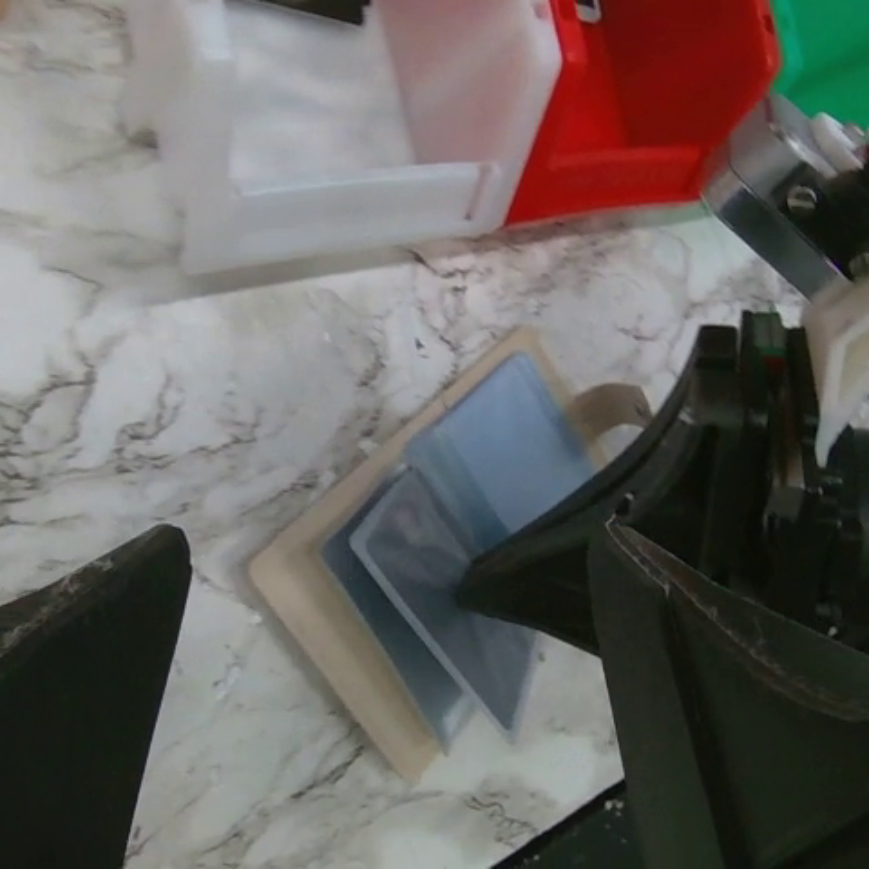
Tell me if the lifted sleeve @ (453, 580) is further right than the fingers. Yes.
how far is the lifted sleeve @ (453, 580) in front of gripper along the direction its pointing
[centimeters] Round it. 6 cm.
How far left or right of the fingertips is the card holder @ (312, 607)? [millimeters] Left 32 mm.
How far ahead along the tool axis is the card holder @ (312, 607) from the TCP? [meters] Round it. 0.05 m.
